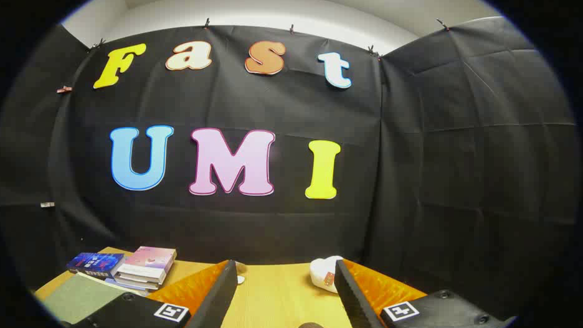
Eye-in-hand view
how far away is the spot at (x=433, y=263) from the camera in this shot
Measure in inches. 23.9 inches
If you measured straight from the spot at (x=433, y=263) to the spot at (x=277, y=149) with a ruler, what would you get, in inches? 35.3 inches
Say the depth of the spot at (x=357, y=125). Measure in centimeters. 99.2 centimeters
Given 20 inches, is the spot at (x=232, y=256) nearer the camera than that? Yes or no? no
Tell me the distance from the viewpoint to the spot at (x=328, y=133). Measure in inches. 37.2 inches
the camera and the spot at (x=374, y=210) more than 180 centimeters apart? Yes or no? no
